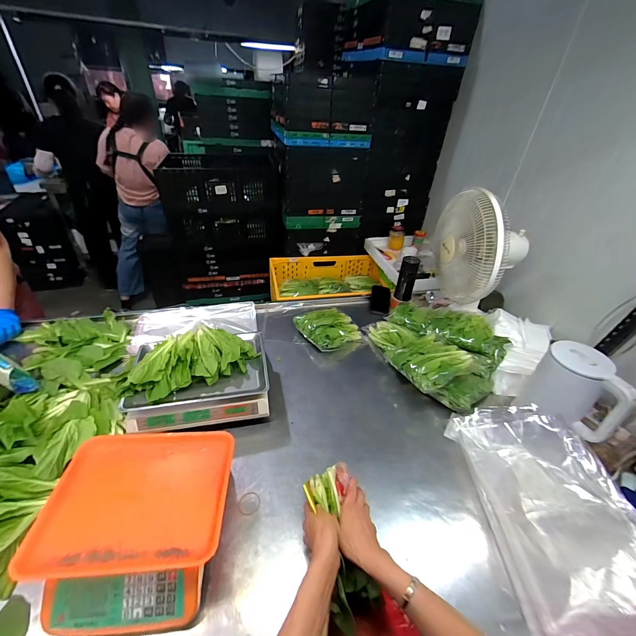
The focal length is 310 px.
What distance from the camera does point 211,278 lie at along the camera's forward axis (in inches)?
76.31

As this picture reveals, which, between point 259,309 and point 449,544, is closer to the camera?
point 449,544

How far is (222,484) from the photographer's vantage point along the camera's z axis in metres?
0.574

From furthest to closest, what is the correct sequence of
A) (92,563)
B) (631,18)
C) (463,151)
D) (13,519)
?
(463,151) > (631,18) > (13,519) > (92,563)

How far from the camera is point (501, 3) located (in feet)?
4.120

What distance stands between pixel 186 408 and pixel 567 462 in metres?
0.904

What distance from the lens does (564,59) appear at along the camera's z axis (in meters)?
1.082

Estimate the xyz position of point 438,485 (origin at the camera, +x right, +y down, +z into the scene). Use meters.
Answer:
(0.282, 0.389, 0.707)

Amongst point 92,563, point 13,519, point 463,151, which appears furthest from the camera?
point 463,151

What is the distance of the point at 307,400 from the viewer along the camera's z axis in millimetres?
876

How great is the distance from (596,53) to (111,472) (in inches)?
70.42

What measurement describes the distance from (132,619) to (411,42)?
2.013m

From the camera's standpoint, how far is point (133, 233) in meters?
2.328

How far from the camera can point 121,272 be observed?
247.5cm

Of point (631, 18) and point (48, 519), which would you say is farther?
point (631, 18)

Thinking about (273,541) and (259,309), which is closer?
(273,541)

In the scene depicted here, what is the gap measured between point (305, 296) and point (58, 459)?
1017 millimetres

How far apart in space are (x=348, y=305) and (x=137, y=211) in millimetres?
1971

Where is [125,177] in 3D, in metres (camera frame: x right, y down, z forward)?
(-1.353, -0.997, 2.169)

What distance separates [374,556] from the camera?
0.473 metres

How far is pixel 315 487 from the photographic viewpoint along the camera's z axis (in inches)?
24.40

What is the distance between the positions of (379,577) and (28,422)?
75.3 cm

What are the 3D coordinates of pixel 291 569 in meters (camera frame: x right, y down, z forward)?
(-0.049, 0.470, 0.574)
